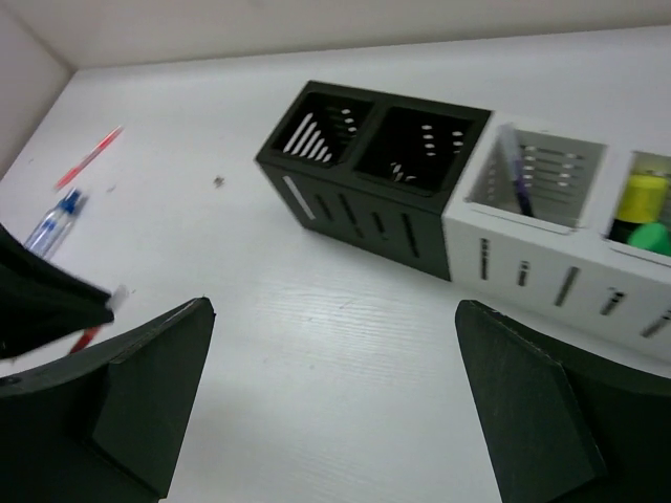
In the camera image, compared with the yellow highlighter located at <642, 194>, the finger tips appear lower.
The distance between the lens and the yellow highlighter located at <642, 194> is 286 mm.
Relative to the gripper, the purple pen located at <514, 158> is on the right.
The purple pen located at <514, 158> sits 323 mm from the camera.
